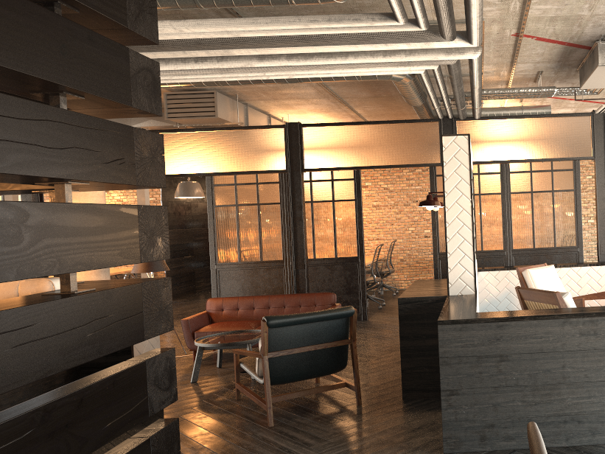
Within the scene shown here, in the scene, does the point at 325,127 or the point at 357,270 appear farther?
the point at 357,270

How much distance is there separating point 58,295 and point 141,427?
2.84 feet

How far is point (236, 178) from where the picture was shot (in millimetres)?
9623

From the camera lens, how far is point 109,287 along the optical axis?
128 inches

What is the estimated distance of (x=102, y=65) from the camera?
127 inches

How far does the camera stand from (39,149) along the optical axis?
9.21 feet

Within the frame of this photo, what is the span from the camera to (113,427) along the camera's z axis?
316 cm

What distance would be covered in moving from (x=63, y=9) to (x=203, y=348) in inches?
153

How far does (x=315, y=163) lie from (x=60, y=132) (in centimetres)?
542

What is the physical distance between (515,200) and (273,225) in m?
3.53

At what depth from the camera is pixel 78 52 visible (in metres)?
3.06

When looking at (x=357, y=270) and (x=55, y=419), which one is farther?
(x=357, y=270)

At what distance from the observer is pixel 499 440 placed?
3597 millimetres

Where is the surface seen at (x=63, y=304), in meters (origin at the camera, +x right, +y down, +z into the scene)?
(-0.91, 0.31, 2.89)

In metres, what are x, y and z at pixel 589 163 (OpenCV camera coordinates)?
(5.71, -1.31, 11.57)

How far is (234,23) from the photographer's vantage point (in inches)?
167

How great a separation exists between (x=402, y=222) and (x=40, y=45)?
1029 centimetres

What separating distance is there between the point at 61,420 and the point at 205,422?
232 centimetres

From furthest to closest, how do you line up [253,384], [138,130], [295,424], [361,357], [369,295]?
[369,295]
[361,357]
[253,384]
[295,424]
[138,130]

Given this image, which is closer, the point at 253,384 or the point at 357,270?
the point at 253,384

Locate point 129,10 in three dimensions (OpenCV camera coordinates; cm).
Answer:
(-81, -107, 346)

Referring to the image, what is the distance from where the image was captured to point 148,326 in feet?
11.4

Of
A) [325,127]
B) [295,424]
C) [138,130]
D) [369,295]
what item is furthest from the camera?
[369,295]
